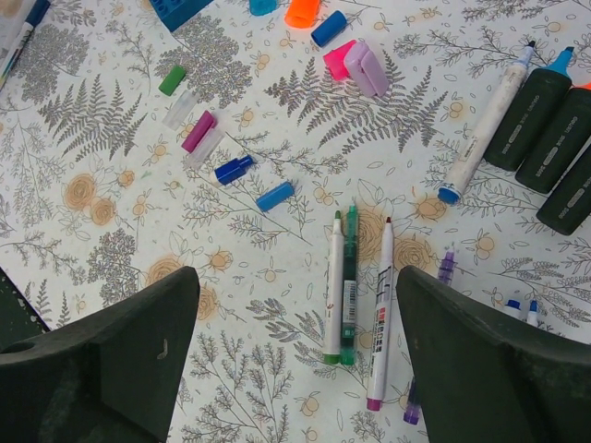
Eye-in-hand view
how much to nudge the hand left or right for the green cap at x=176, y=73
No need to be exact. Tell me briefly.

Close to 0.12 metres left.

Sideways distance, fingertips to the pink cap at x=334, y=57? No need to be exact. Tell me briefly.

Probably 0.03 metres right.

how far do I still have to push forward to be even with the green cap at x=176, y=73
No need to be exact. Tell me briefly.

Roughly 0.29 metres ahead of the tips.

Does the thin white pen at x=375, y=391 lie on the left-hand or right-hand side of the gripper? Tell me briefly.

Pretty sure it's right.

how far away is the thin white pen at x=375, y=391 from the camera in this shot
No need to be exact. Tell me briefly.

The depth is 0.26 metres.

